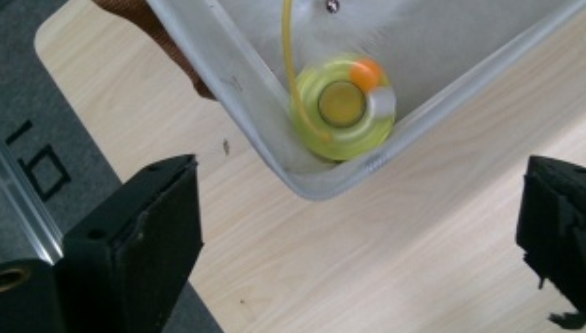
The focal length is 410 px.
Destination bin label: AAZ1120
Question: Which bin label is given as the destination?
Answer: The destination bin label is AAZ1120.

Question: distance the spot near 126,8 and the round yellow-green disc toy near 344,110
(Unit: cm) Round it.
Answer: approx. 17 cm

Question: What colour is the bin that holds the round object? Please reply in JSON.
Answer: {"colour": "grey"}

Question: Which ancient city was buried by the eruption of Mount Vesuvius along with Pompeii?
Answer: Herculaneum was buried along with Pompeii in the eruption of AD 79.

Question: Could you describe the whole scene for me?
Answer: The camera looks down at a light wooden table with part of a plastic bin resting on it. Inside the bin is a round, see-through object with a cord or tube running up from it. Black gripper parts show at the left and right edges, and a dark floor is visible beyond the table.

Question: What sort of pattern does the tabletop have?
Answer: Pale wood grain

